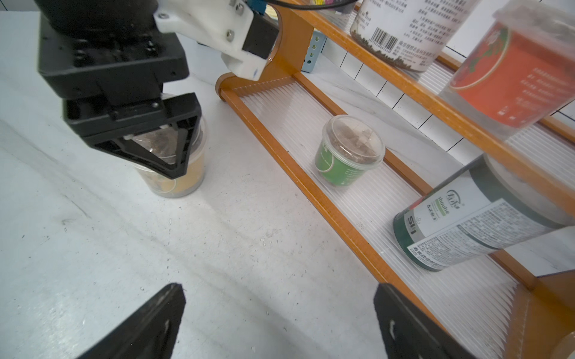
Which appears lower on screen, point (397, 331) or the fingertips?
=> point (397, 331)
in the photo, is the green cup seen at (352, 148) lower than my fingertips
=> no
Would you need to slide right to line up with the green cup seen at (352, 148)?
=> yes
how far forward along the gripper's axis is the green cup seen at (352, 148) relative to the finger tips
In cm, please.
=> approx. 16.1 centimetres
